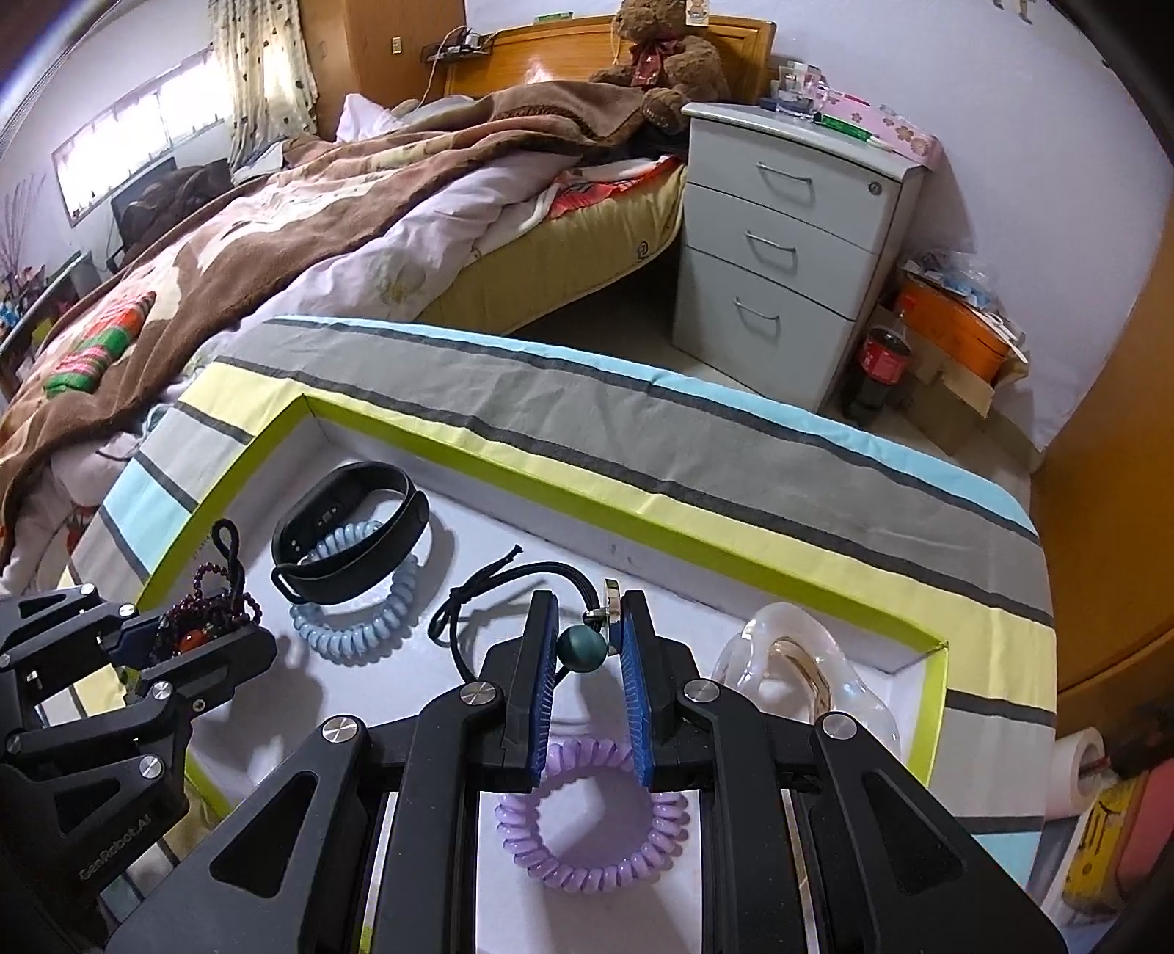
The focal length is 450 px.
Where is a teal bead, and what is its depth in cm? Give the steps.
Pixel: (580, 647)
Endpoints: (568, 669), (594, 630)
Size in the image = sqrt((594 - 568)^2 + (669 - 630)^2) = 47 px
Real size ≈ 1.3 cm
Depth = focal length * real size / size in the image = 450 * 1.3 / 47 = 12.4 cm
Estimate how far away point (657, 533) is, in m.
0.137
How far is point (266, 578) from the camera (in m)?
0.156
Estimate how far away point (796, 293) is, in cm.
70.6
